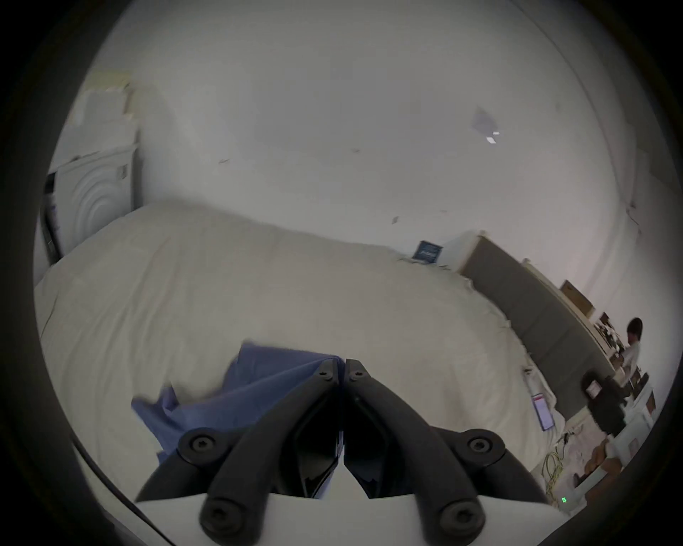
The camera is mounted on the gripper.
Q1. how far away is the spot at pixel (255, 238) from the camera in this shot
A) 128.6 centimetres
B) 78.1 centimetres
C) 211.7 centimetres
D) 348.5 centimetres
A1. B

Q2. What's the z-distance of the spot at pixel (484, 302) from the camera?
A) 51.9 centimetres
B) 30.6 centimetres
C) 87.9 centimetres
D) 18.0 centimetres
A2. C

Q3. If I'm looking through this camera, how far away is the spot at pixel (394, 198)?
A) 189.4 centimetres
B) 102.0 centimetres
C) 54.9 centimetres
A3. B

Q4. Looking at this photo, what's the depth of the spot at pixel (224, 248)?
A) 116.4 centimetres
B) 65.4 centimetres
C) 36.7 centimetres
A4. B

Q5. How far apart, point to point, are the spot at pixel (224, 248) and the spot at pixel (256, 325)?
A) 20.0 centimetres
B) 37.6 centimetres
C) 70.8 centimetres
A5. B

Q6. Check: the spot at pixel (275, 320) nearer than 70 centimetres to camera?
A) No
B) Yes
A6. B

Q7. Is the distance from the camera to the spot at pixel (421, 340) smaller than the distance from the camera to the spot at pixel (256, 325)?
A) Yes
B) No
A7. B

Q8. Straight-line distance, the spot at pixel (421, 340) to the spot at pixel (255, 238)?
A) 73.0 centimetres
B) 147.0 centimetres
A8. A

